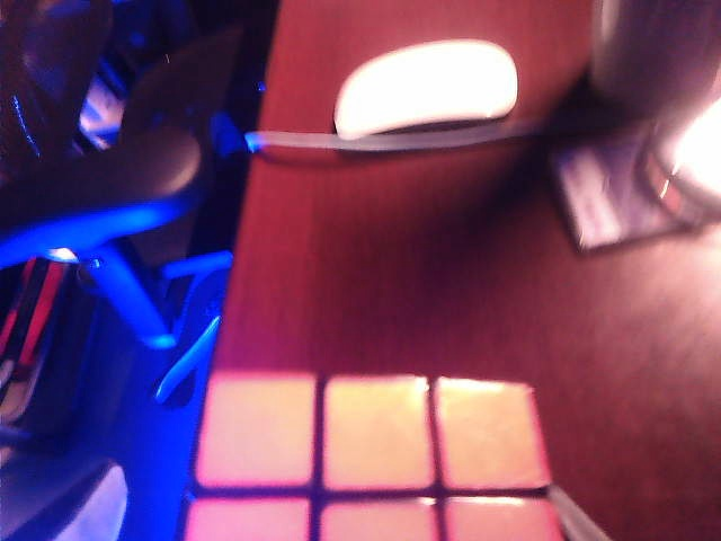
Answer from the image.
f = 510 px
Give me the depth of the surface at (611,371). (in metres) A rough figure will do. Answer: 0.21 m
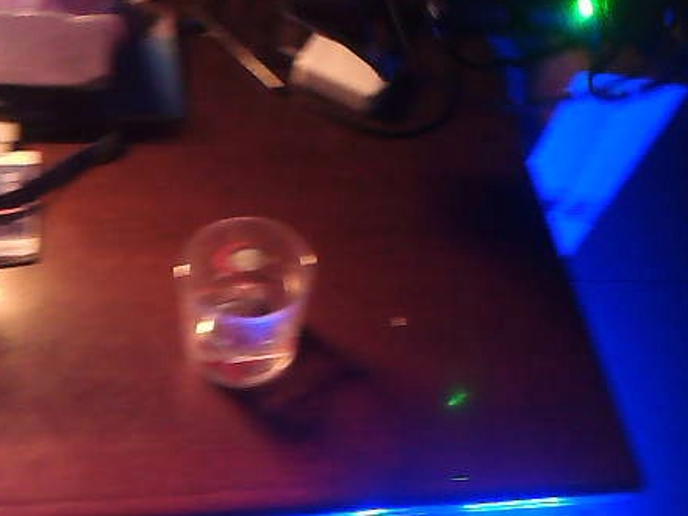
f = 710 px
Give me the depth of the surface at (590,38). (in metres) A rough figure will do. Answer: 0.42 m
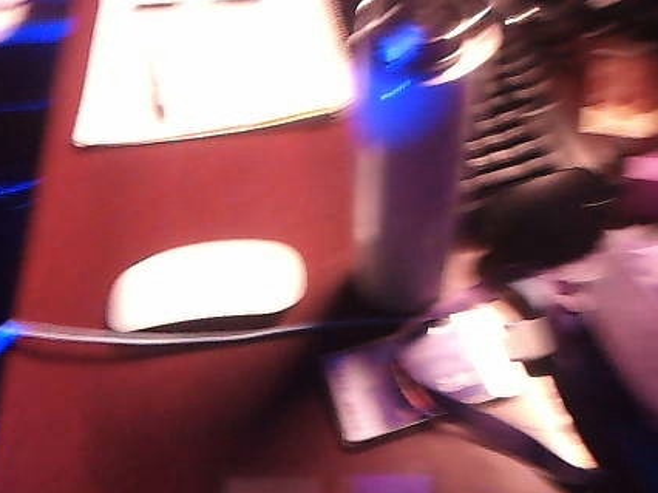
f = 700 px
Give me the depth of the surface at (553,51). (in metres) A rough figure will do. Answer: 0.66 m
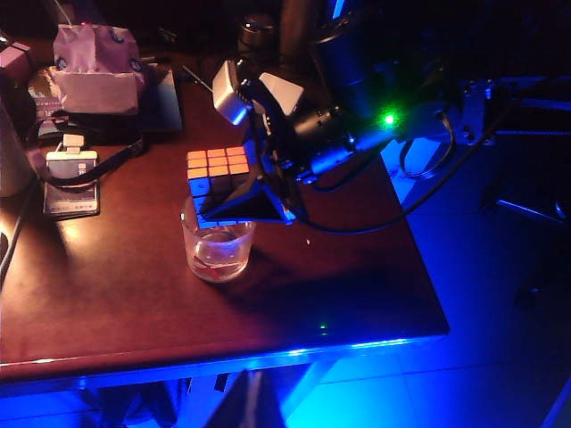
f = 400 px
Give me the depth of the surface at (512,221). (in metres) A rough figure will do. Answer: 1.72 m
